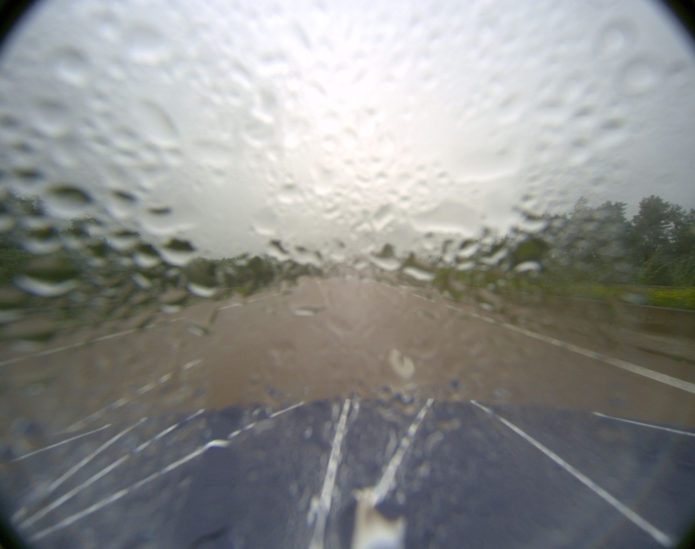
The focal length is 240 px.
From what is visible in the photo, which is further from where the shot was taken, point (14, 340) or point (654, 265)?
point (14, 340)

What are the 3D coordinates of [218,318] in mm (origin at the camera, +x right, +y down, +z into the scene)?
(-5528, 1736, 10378)

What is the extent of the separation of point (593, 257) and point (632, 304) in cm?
6882

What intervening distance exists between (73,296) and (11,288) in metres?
4.81

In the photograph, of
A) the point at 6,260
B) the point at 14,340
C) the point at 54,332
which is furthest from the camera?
the point at 6,260

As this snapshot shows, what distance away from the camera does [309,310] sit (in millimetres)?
11453

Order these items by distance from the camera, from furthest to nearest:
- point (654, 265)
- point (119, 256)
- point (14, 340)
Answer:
point (119, 256) > point (14, 340) > point (654, 265)

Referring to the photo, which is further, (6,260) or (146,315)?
(6,260)

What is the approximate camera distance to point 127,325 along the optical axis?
917 cm

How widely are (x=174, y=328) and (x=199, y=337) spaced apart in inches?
83.6

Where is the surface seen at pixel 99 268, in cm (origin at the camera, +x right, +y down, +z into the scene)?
(-4144, -150, 4048)

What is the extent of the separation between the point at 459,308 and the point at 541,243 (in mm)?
74695

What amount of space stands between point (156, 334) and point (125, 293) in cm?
4624

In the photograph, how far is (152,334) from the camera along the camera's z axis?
7.75 metres

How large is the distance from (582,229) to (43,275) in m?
97.7

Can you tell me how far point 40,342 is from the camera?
7.16m

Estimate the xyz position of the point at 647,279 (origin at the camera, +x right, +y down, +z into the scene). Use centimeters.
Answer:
(749, 7, 611)

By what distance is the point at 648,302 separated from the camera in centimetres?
486

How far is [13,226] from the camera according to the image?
53018mm

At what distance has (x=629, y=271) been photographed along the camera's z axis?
21.0 feet

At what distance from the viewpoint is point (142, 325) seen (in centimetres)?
917

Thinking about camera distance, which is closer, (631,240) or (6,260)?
(6,260)

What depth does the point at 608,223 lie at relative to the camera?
2137 inches
